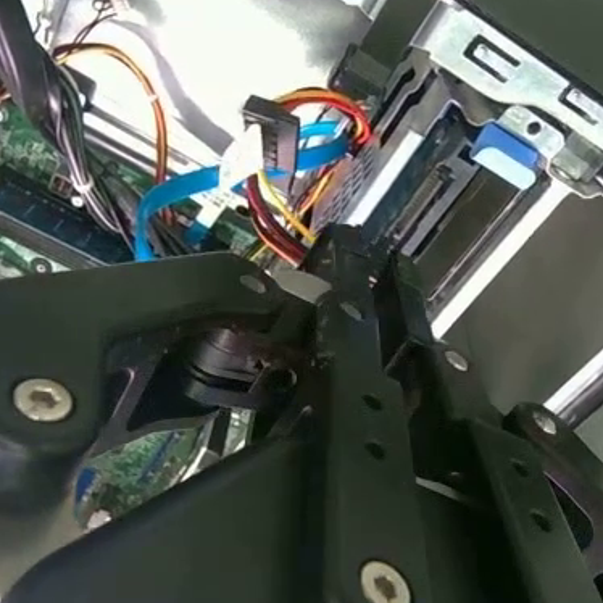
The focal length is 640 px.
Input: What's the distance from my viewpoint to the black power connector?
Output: 16.8 centimetres
